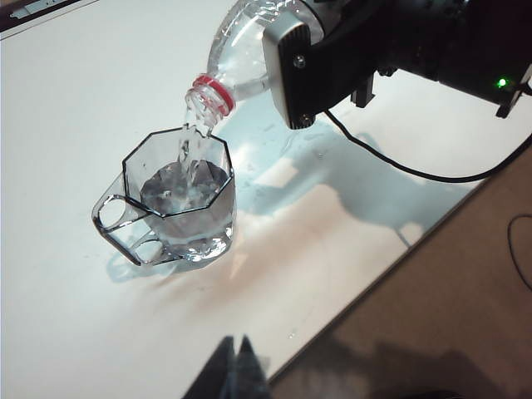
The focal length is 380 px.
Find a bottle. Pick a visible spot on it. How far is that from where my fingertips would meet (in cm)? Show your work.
Where the fingertips would meet: at (236, 351), depth ≈ 9.5 cm
Bottle: at (235, 76), depth ≈ 25.8 cm
Forward = object depth - fingertip depth = 25.8 - 9.5 = 16.3 cm
Right of the fingertips ≈ -1.6 cm
Down from the fingertips ≈ -12.2 cm
Straight-line distance = √(forward² + right² + down²) = √(16.3² + (-1.6)² + (-12.2)²) = 20.4 cm
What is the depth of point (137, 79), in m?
0.473
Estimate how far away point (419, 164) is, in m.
0.406
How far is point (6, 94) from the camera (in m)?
0.457
